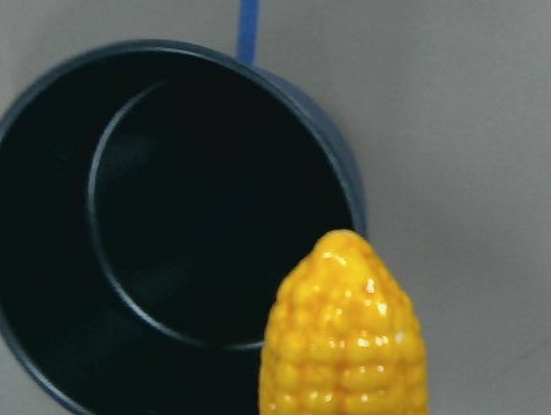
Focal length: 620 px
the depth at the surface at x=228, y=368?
12.8 inches

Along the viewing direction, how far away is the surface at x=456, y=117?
12.0 inches

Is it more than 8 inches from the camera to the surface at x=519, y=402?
yes

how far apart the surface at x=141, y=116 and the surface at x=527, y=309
8.9 inches

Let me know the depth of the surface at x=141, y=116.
13.2 inches

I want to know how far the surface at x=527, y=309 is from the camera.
12.4 inches

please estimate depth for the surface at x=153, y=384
12.2 inches

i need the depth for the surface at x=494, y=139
11.9 inches

